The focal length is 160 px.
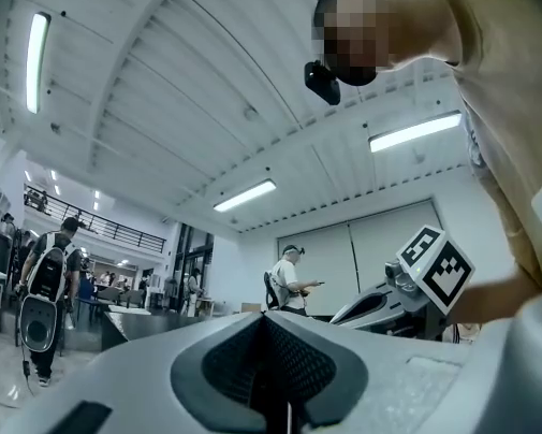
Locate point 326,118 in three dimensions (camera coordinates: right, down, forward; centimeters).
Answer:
(61.8, -109.5, 162.4)

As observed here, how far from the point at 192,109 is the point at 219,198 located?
1.67 metres

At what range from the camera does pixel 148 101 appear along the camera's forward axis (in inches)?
50.36

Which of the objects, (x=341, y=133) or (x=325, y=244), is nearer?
(x=341, y=133)

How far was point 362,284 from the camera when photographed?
2.76m

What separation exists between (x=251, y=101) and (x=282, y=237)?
3.01m

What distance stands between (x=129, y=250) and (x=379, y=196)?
6.68m

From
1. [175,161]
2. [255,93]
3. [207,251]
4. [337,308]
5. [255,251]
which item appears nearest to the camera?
[255,93]

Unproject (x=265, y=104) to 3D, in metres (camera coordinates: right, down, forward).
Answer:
(-0.049, -1.160, 1.507)

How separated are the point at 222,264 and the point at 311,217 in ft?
9.22

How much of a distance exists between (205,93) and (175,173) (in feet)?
4.56

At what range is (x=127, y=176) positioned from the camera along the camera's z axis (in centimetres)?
219.7

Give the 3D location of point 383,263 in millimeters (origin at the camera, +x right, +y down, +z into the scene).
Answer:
(2165, 864, 2685)

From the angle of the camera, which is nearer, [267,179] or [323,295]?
[267,179]

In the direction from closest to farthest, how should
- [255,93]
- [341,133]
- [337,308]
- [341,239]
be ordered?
[255,93] < [341,133] < [337,308] < [341,239]

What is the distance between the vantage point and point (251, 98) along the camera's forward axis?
1.44 metres

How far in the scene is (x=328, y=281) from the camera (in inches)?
121.20

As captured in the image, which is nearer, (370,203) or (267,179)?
(267,179)

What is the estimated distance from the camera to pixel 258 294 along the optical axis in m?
3.57

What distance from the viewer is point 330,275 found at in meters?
3.11

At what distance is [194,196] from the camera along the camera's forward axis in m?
2.79

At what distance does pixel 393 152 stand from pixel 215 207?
2908 mm

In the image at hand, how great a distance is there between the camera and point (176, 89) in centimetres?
124.9
